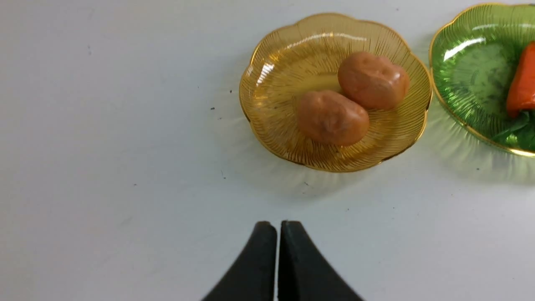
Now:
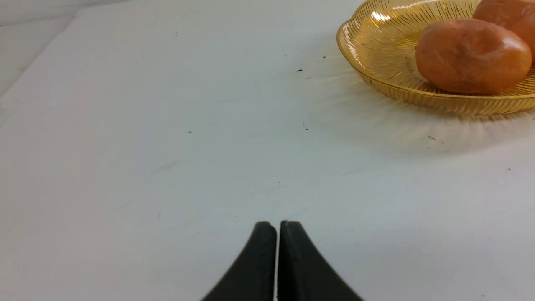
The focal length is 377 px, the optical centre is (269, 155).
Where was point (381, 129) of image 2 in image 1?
[274, 176]
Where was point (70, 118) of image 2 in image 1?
[23, 173]
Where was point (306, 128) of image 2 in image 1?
[223, 176]
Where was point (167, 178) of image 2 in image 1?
[128, 233]
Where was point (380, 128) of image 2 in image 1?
[273, 175]
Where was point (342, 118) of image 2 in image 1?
[247, 166]
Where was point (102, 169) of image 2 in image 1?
[73, 228]
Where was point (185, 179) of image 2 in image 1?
[141, 233]
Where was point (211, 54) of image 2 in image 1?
[131, 84]
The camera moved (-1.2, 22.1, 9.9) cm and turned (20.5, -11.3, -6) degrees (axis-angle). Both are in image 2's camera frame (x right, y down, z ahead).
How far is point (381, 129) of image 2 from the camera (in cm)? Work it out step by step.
In image 1: (274, 176)
Lens distortion: small
Without the rotation = (274, 176) rotated by (-20.5, 11.3, 6) degrees = (344, 328)
Parallax in y = 328 - 129 = 199 px
Pixels from centre = 328 - 155 = 173 px
Depth = (focal length · move down - pixels from centre · move ahead) / parallax = (377 · 22.1 - 173 · 9.9) / 199 = (8331.7 - 1712.7) / 199 = 6619 / 199 = 33.3 cm
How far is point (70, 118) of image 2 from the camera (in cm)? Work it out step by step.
In image 1: (23, 173)
Lens distortion: small
Without the rotation = (23, 173) rotated by (-20.5, 11.3, 6) degrees = (98, 285)
Parallax in y = 285 - 118 = 167 px
Pixels from centre = 285 - 155 = 130 px
Depth = (focal length · move down - pixels from centre · move ahead) / parallax = (377 · 22.1 - 130 · 9.9) / 167 = (8331.7 - 1287) / 167 = 7044.7 / 167 = 42.2 cm
